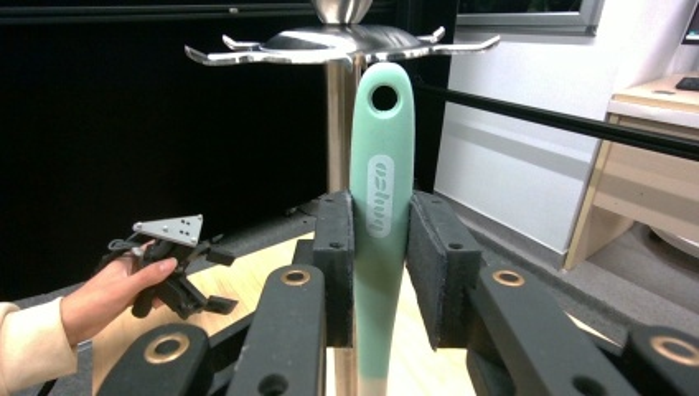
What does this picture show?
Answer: A black gripper holds a mint green handle with a hole at its end in front of a metal stand with hooks, while a person's hand holds a black device at the left.
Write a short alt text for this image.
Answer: A gripper holding a light green utensil handle near a shiny metal hook rack.
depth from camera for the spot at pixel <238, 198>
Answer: 1.60 metres
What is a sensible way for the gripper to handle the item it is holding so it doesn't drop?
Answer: Keep a firm, steady grip
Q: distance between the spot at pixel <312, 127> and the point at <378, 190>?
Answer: 1.63 metres
